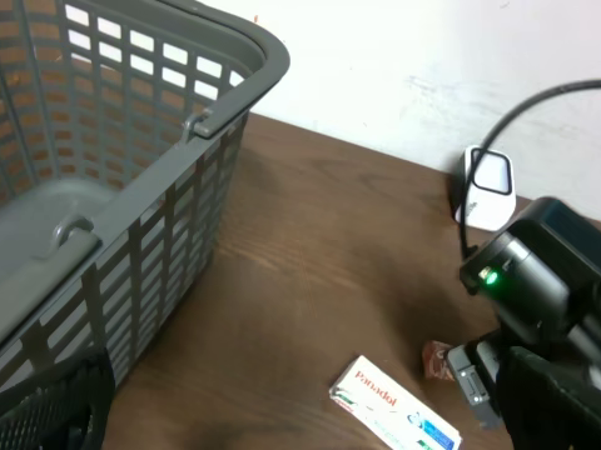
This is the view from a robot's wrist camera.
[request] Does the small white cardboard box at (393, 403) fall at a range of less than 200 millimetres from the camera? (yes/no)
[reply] No.
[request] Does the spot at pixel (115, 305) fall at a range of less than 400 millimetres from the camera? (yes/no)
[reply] Yes.
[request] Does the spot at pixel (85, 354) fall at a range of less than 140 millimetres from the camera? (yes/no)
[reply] Yes.
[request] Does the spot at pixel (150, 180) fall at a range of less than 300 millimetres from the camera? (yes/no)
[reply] Yes.
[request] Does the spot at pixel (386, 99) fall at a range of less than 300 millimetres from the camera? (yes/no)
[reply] No.
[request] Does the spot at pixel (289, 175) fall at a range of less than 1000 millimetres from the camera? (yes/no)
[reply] Yes.
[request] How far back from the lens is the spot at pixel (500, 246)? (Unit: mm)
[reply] 220 millimetres.
